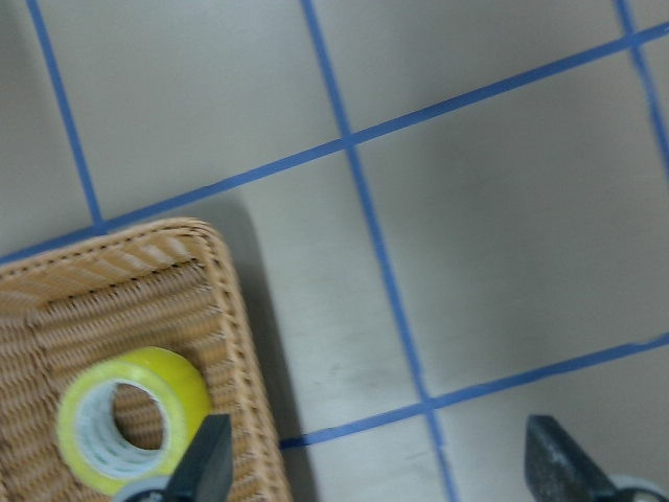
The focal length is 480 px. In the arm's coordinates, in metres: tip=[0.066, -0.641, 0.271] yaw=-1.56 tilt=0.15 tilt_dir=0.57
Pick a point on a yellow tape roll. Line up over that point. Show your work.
Yellow tape roll: at (100, 457)
Where the gripper would land: (379, 321)
Offset right in the image ≈ -0.237 m
Offset up in the image ≈ -0.106 m
Image right, in the arm's axes = (cos(yaw), sin(yaw)) = (cos(-1.56), sin(-1.56)) = (0.011, -1.000)
Image up, in the arm's axes = (-sin(yaw), cos(yaw)) = (1.000, 0.011)
Move = offset right * image right + offset up * image up = -0.237 * (0.011, -1.000) + (-0.106) * (1.000, 0.011) = (-0.109, 0.236) m
New position = tip + move = (0.066, -0.641) + (-0.109, 0.236) = (-0.043, -0.405) m
Length of the move = sqrt((-0.109)^2 + 0.236^2) = 0.260 m
Lined up before the move (within 0.02 m)? 0.260 >= 0.02, so no
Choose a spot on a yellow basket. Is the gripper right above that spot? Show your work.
Yellow basket: at (98, 298)
Where the gripper would land: (379, 321)
Offset right in the image ≈ -0.260 m
Offset up in the image ≈ 0.025 m
Image right, in the arm's axes = (cos(yaw), sin(yaw)) = (cos(-1.56), sin(-1.56)) = (0.011, -1.000)
Image up, in the arm's axes = (-sin(yaw), cos(yaw)) = (1.000, 0.011)
Move = offset right * image right + offset up * image up = -0.260 * (0.011, -1.000) + 0.025 * (1.000, 0.011) = (0.022, 0.260) m
New position = tip + move = (0.066, -0.641) + (0.022, 0.260) = (0.088, -0.381) m
Length of the move = sqrt(0.022^2 + 0.260^2) = 0.261 m
Lined up (within 0.02 m)? 0.261 >= 0.02, so no
